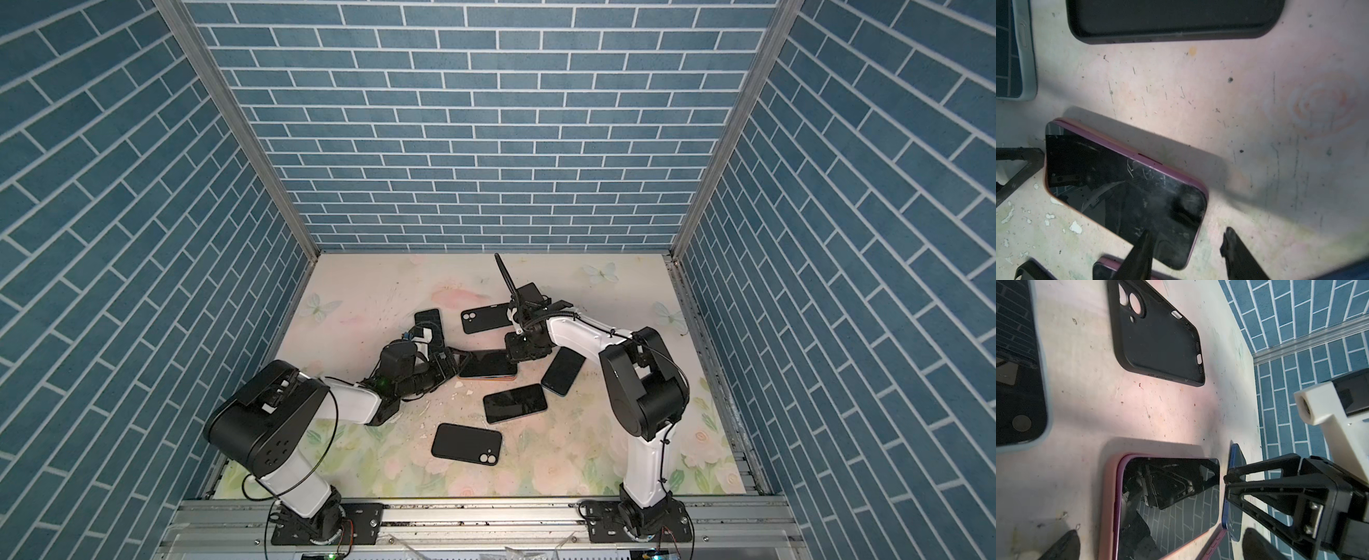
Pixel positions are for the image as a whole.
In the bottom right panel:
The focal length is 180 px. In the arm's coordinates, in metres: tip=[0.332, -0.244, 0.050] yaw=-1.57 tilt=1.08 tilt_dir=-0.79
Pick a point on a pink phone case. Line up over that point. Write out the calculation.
Pink phone case: at (1107, 507)
Going straight down, the gripper lands at: (1124, 528)
Gap right in the picture ≈ -0.008 m
Gap up in the picture ≈ 0.012 m
Picture right, in the arm's axes = (cos(yaw), sin(yaw)) = (cos(-1.57), sin(-1.57)) = (0.001, -1.000)
Picture up, in the arm's axes = (-sin(yaw), cos(yaw)) = (1.000, 0.001)
Move = gap right × picture right + gap up × picture up = -0.008 × (0.001, -1.000) + 0.012 × (1.000, 0.001) = (0.012, 0.008) m
New position = tip + move = (0.332, -0.244) + (0.012, 0.008) = (0.344, -0.236) m
Distance to move = √(0.012² + 0.008²) = 0.014 m
Lined up already (within 0.02 m)? 0.014 < 0.02, so yes
